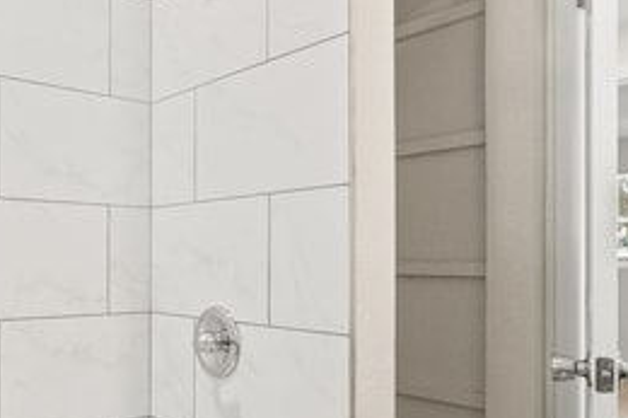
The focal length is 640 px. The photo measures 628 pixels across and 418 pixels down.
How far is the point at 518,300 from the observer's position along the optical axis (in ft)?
6.12

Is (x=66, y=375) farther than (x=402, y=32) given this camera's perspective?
No

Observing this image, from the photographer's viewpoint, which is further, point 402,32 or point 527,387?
point 402,32

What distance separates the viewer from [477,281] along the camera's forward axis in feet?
6.69

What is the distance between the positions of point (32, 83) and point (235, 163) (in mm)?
521

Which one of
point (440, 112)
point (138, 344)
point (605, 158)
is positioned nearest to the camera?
point (605, 158)

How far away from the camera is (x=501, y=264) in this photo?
6.30ft

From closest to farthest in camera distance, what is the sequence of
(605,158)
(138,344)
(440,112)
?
(605,158) → (138,344) → (440,112)

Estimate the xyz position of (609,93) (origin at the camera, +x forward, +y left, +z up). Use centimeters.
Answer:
(130, -53, 20)

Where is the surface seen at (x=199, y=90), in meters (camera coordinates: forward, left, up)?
(1.57, 0.29, 0.28)

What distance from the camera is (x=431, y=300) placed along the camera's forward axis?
2144 millimetres

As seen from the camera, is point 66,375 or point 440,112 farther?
point 440,112

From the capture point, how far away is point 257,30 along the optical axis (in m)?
1.45

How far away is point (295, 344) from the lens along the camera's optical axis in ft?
4.28

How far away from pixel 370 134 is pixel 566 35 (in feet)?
2.50

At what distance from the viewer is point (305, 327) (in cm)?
129

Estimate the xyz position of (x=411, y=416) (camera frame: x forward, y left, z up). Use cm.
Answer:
(217, -31, -70)

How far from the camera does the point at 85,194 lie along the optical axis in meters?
1.55

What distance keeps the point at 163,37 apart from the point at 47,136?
42cm

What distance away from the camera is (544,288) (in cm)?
184

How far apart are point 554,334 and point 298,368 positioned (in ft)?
2.74

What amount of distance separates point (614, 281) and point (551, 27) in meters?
0.83

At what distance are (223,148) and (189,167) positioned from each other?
0.13m
